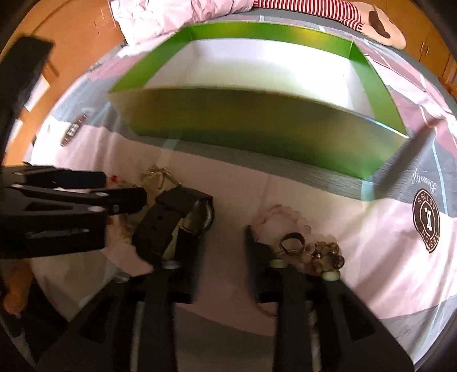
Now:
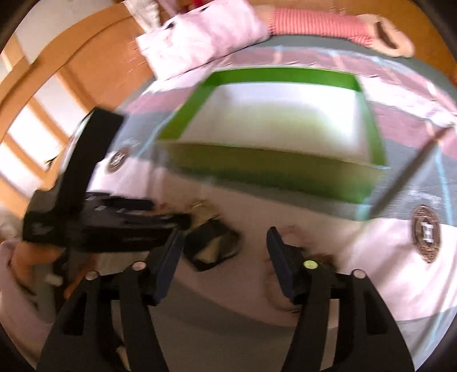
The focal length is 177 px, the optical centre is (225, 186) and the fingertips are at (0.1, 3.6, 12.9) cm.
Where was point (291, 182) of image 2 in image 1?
[279, 147]
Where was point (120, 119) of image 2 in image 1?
[48, 46]
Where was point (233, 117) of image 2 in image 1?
[206, 73]
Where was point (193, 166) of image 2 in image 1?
[150, 128]
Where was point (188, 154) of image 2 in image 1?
[143, 111]
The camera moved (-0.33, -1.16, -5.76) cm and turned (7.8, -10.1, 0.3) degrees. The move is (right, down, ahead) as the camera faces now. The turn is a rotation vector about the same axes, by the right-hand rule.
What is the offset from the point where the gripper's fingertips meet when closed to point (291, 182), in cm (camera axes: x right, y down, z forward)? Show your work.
Same point in image 1: (279, 147)
Lens distortion: small
Without the rotation = (279, 147) rotated by (-7.8, 10.1, -0.3) degrees = (314, 169)
Shift in x = 314 - 291 = 23 px
Pixels from centre = 314 - 225 = 89 px
Depth = (focal length * move right - pixels from centre * move ahead) / shift = (177 * (-0.33) - 89 * (-5.76)) / 23 = (-58.41 - (-512.64)) / 23 = 454.23 / 23 = 19.7 cm
Right of the camera ≈ 7.8 cm
Down from the camera ≈ -0.5 cm
Offset = (right, down, depth) - fingertips = (7.8, -0.5, 19.7) - (0.1, 3.6, 12.9) = (7.7, -4.1, 6.8) cm
Between the fingers? no
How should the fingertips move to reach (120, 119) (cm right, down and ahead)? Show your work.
Same point in image 1: (48, 46)
Lens distortion: too large to triangulate
Depth by eye ≈ 11.4 cm
Right of the camera ≈ -8.3 cm
Down from the camera ≈ -5.3 cm
Offset = (right, down, depth) - fingertips = (-8.3, -5.3, 11.4) - (0.1, 3.6, 12.9) = (-8.4, -8.9, -1.5) cm
Between the fingers? no
